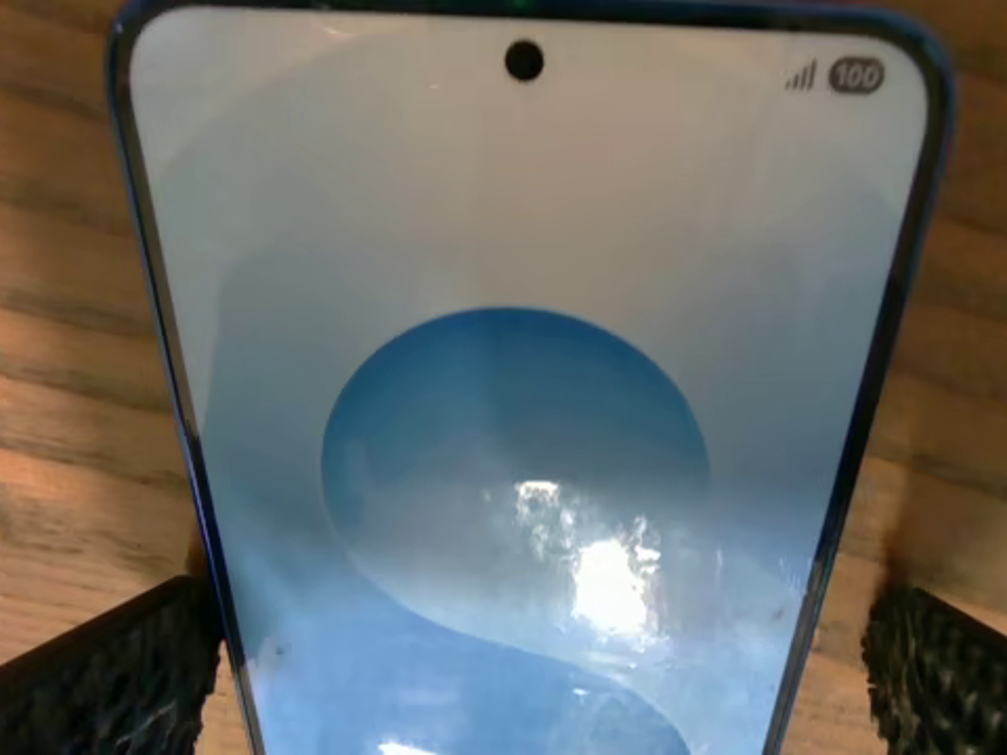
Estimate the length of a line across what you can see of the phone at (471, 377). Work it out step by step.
Actual size ≈ 8.2 cm
Endpoints: (170, 377), (882, 377)
Size in the image = 882 - 170 = 712 px
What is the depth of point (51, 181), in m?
0.07
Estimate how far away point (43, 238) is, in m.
0.07
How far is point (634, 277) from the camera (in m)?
0.07
